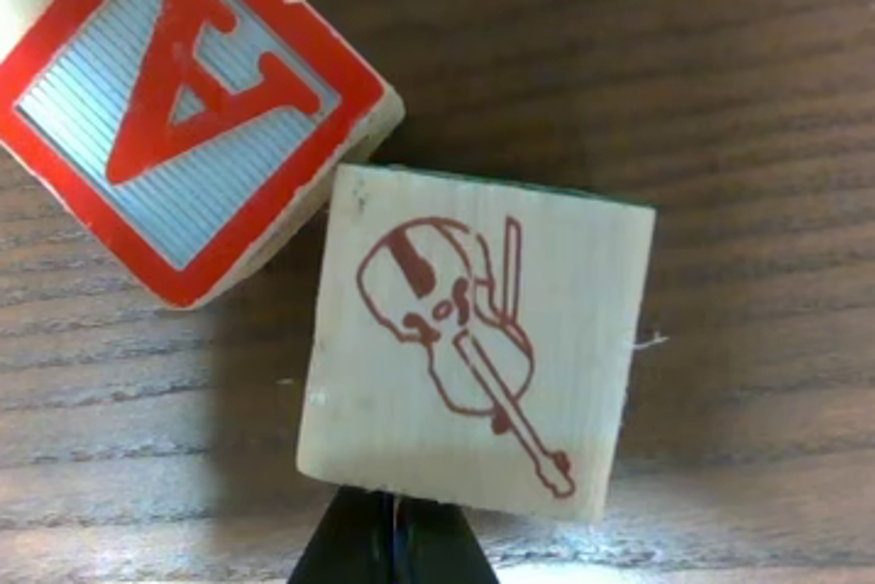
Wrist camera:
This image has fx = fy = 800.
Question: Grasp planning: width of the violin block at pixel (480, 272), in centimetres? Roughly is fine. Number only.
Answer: 3

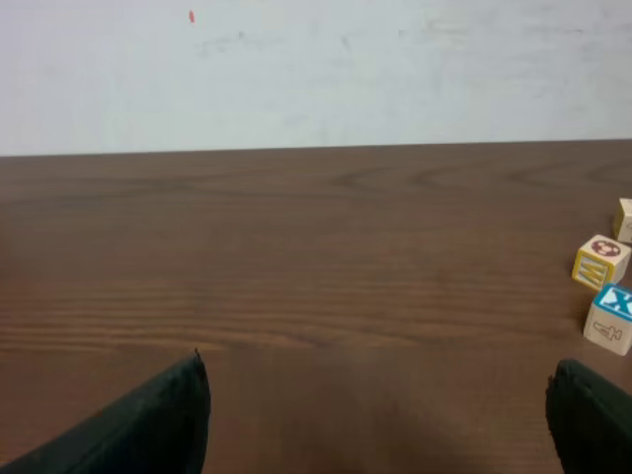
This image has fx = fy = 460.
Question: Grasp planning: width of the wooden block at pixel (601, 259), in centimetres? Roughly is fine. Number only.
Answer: 4

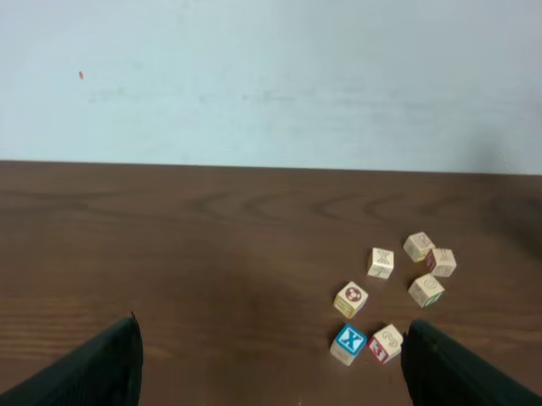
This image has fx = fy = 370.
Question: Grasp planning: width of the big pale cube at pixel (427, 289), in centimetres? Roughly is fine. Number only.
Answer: 4

